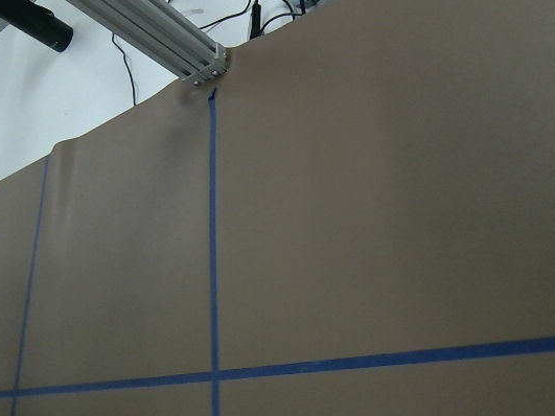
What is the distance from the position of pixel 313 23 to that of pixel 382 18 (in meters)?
0.09

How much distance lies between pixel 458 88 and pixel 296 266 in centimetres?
22.2

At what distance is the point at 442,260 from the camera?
39.5 cm

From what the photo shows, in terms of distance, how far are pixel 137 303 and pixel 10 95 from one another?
1.00 metres

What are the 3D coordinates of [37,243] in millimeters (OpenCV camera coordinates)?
(-397, 58, 795)

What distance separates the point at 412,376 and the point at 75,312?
0.49m

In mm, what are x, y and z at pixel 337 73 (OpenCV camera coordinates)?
(64, -143, 518)

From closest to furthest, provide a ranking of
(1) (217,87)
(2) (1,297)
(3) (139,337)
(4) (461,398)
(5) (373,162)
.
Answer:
(4) (461,398)
(5) (373,162)
(3) (139,337)
(1) (217,87)
(2) (1,297)

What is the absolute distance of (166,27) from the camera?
1.798 ft

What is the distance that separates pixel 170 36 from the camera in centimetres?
56.0

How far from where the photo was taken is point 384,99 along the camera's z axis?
47.4cm

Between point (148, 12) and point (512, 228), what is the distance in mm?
423

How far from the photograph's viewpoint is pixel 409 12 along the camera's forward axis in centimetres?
48.7

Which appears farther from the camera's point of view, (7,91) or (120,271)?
(7,91)

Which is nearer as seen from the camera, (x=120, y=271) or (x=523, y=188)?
(x=523, y=188)

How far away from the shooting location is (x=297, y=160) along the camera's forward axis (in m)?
0.52

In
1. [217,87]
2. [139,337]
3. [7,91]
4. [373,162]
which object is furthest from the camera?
[7,91]

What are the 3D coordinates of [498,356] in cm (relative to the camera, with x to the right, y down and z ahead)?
(16.1, 10.9, 35.1)

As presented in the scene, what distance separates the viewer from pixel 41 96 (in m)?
1.20

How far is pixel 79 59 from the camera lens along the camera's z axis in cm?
113.6

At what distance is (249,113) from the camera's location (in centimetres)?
58.1

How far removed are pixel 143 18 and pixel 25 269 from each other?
484 mm

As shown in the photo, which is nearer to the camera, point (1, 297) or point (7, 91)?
point (1, 297)
